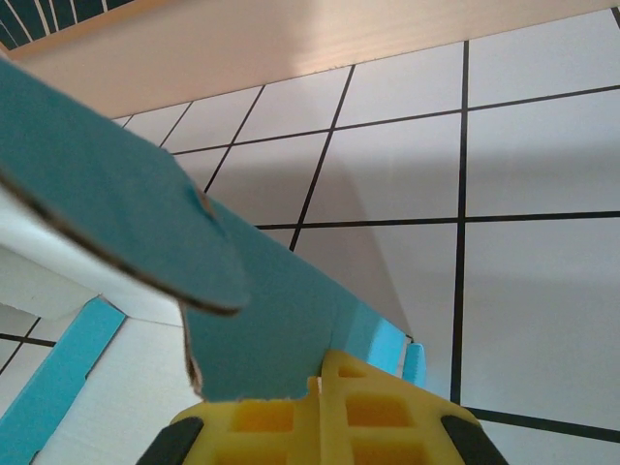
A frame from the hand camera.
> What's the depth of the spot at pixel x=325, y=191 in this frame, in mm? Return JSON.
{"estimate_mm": 264}
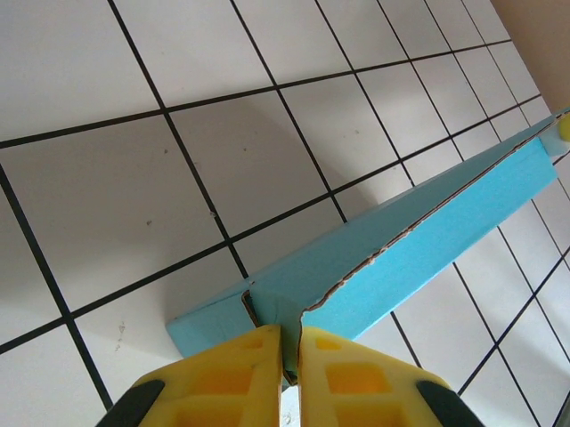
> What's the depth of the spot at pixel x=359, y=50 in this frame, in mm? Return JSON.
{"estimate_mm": 363}
